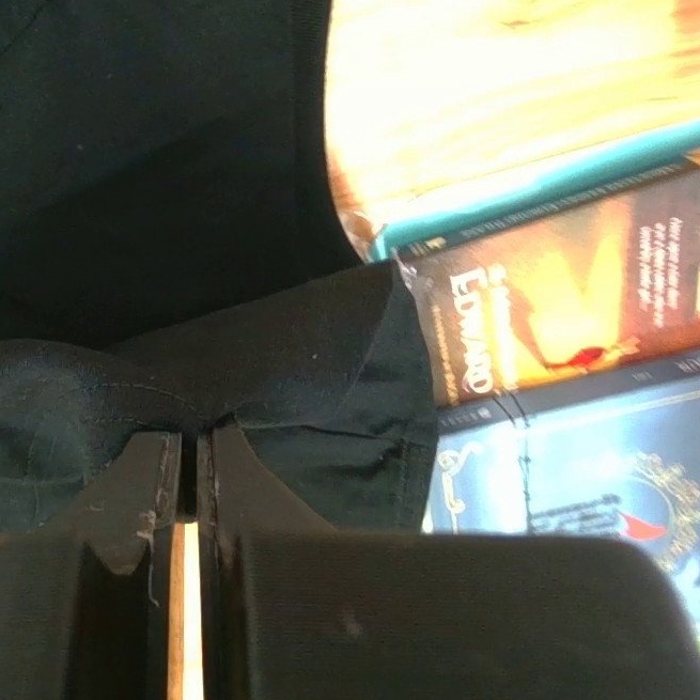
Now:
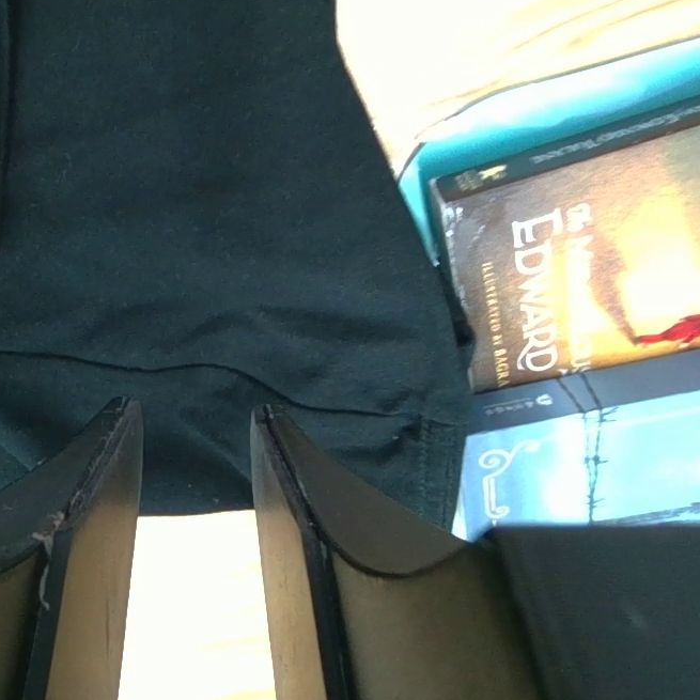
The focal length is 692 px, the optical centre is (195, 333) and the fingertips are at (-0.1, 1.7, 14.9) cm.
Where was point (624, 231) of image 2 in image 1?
[530, 284]
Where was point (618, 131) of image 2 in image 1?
[517, 215]
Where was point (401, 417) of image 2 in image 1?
[387, 440]
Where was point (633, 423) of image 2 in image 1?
[550, 430]
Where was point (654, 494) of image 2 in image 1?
[573, 488]
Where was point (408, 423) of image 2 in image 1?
[392, 446]
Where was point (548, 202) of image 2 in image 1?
[474, 263]
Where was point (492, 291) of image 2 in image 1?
[440, 328]
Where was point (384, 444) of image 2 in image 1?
[372, 462]
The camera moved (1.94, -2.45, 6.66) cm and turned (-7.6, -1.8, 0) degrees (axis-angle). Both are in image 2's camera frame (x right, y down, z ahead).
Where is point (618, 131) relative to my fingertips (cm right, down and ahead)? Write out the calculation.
In image 1: (517, 215)
Lens distortion: small
With the camera's turn undone = (517, 215) rotated by (7.6, 1.8, 0) degrees = (555, 115)
Parallax in x = 555 - 618 = -63 px
Pixels from centre = 555 - 195 = 360 px
Depth = (focal length × move right - pixels from centre × move ahead) / parallax = (692 × 1.94 - 360 × 6.66) / (-63) = (1342.48 - 2397.6) / (-63) = -1055.12 / (-63) = 16.7 cm
Right of the camera ≈ 10.3 cm
Down from the camera ≈ -5.0 cm
Offset = (right, down, depth) - fingertips = (10.3, -5.0, 16.7) - (-0.1, 1.7, 14.9) = (10.4, -6.7, 1.8) cm
If I closed now, would that point be between the fingertips? no
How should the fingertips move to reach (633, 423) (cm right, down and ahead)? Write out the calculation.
In image 1: (550, 430)
Lens distortion: small
With the camera's turn undone = (550, 430) rotated by (7.6, 1.8, 0) degrees = (574, 338)
Parallax in y = 338 - 423 = -85 px
Pixels from centre = 338 - 333 = 5 px
Depth = (focal length × move down - pixels from centre × move ahead) / parallax = (692 × (-2.45) - 5 × 6.66) / (-85) = (-1695.4 - 33.3) / (-85) = -1728.7 / (-85) = 20.3 cm
Right of the camera ≈ 13.0 cm
Down from the camera ≈ 2.7 cm
Offset = (right, down, depth) - fingertips = (13.0, 2.7, 20.3) - (-0.1, 1.7, 14.9) = (13.1, 1.0, 5.4) cm
If I closed now, would that point be between the fingertips? no
